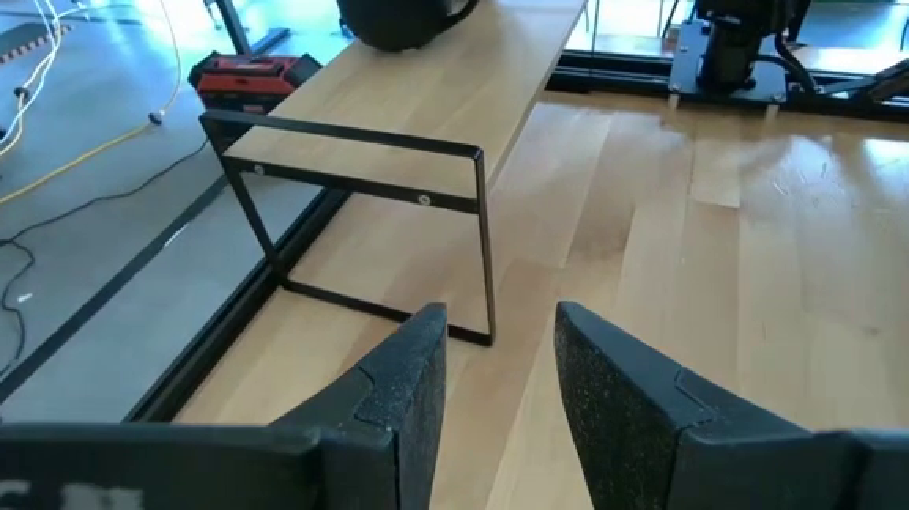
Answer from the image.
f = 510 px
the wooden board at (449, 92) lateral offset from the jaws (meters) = left: 0.013
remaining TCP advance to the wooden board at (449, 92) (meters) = 0.318
